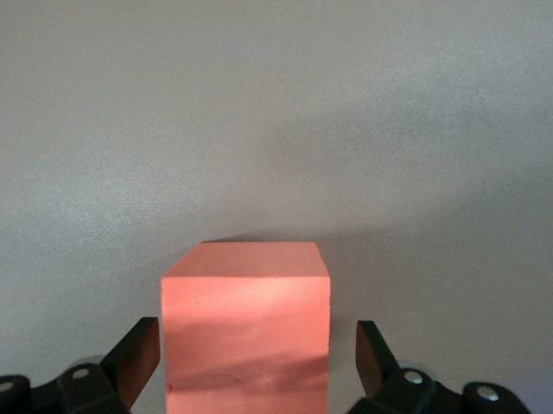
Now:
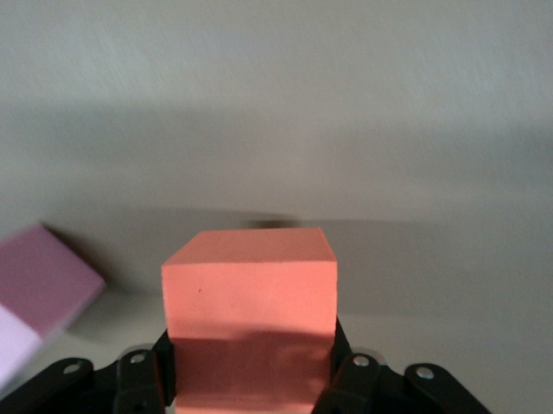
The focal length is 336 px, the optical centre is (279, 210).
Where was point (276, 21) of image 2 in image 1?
[381, 252]
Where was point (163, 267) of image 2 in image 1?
moved
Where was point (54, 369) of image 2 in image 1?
on the gripper
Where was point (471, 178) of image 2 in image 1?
out of view
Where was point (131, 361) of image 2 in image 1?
on the gripper
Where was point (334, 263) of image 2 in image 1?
moved
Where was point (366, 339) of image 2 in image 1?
out of view
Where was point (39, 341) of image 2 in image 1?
out of view
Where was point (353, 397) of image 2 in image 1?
on the gripper
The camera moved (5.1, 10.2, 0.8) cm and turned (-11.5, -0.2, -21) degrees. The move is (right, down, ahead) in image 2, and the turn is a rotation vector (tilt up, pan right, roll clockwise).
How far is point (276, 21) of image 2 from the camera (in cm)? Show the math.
Same point in image 1: (381, 252)
Lens distortion: small
With the camera's turn undone = (381, 252) rotated by (11.5, 0.2, 21) degrees = (371, 219)
Shift in y = 219 − 21 = 198 px
Pixels from centre = 219 − 210 = 9 px
Depth = (focal length × move down − pixels from centre × move ahead) / shift = (336 × 10.2 − 9 × 0.8) / 198 = (3427.2 − 7.2) / 198 = 3420 / 198 = 17.3 cm
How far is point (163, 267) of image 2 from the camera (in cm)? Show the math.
Same point in image 1: it moved, so can't triangulate
Estimated depth ≈ 11.6 cm
